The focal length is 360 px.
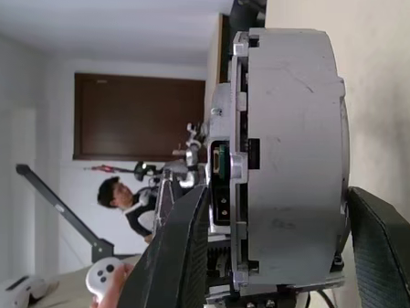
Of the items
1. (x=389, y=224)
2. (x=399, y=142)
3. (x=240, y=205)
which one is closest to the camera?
(x=389, y=224)

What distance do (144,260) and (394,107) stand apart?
0.685ft

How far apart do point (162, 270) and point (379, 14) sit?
0.246 metres

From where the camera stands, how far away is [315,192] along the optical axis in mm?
87

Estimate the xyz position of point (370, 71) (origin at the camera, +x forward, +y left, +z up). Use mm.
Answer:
(252, -120, 60)

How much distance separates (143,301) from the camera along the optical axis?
0.217 ft

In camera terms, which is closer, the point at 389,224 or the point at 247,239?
the point at 389,224

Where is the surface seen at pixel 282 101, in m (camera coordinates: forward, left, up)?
(0.090, -0.020, 0.013)

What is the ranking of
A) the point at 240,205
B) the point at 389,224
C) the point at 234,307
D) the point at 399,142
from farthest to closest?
1. the point at 399,142
2. the point at 234,307
3. the point at 240,205
4. the point at 389,224

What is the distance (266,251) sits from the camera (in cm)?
10.2

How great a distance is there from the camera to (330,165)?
86mm

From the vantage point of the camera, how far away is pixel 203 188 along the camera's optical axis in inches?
3.82

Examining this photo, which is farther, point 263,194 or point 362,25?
point 362,25

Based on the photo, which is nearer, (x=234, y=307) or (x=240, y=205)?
(x=240, y=205)

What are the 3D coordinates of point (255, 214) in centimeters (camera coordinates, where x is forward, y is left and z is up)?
(8.9, -1.2, -1.5)

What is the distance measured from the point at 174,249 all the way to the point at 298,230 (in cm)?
3.3

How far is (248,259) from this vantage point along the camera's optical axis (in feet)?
0.338

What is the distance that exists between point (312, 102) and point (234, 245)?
0.149 ft

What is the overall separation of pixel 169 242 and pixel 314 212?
1.43 inches

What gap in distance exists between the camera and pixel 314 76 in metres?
0.092

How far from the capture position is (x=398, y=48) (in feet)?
0.724

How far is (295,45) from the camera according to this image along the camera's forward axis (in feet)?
0.322
